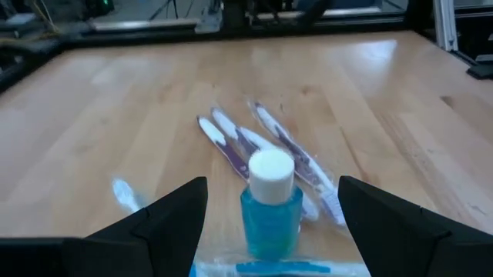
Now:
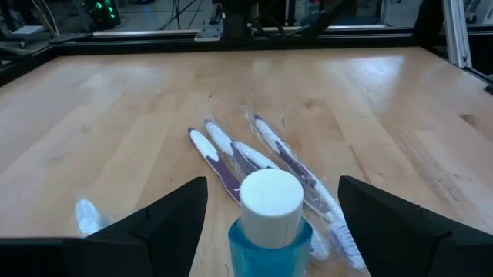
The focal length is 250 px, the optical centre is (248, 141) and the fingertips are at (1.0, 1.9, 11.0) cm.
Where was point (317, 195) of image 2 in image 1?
[310, 171]
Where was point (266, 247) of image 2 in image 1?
[269, 203]
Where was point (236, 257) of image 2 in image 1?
[247, 214]
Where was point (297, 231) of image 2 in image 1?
[291, 193]
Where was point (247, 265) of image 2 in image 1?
[255, 219]
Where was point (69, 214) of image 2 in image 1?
[106, 193]
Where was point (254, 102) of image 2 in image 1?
[255, 90]
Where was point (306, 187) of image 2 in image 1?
[302, 164]
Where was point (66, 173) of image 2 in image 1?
[95, 160]
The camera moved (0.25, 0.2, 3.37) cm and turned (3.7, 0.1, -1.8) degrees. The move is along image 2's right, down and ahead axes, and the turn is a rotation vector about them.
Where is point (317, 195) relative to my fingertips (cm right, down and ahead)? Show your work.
Same point in image 1: (310, 171)
Lens distortion: small
Corrected for the turn = (310, 171) rotated by (-3.7, -0.1, 1.8) degrees = (309, 189)
Shift in x = 309 - 317 = -8 px, too small to triangulate
Depth by eye ≈ 18.7 cm
Right of the camera = (x - centre x) × depth / focal length = (317 - 248) × 18.7 / 250 = 5.2 cm
Down from the camera = (y - centre y) × depth / focal length = (195 - 141) × 18.7 / 250 = 4.0 cm
From the fingertips = (right, down, depth) - fingertips = (5.2, 4.0, 18.7) - (1.0, 1.9, 11.0) = (4.2, 2.1, 7.7) cm
Would the fingertips close on that exact spot? no
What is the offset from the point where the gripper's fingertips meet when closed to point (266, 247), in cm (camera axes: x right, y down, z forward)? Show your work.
Same point in image 1: (269, 203)
Lens distortion: small
Corrected for the turn = (269, 203) rotated by (-3.7, -0.1, 1.8) degrees = (267, 221)
Shift in y = 221 - 247 = -26 px
Pixels from centre = 221 - 141 = 80 px
Depth = (focal length × move down - pixels from centre × move ahead) / shift = (250 × 0.2 - 80 × 3.37) / (-26) = (50 - 269.6) / (-26) = -219.6 / (-26) = 8.4 cm
Right of the camera = (x - centre x) × depth / focal length = (266 - 248) × 8.4 / 250 = 0.6 cm
Down from the camera = (y - centre y) × depth / focal length = (247 - 141) × 8.4 / 250 = 3.6 cm
From the fingertips = (right, down, depth) - fingertips = (0.6, 3.6, 8.4) - (1.0, 1.9, 11.0) = (-0.4, 1.7, -2.6) cm
Would the fingertips close on that exact spot? maybe
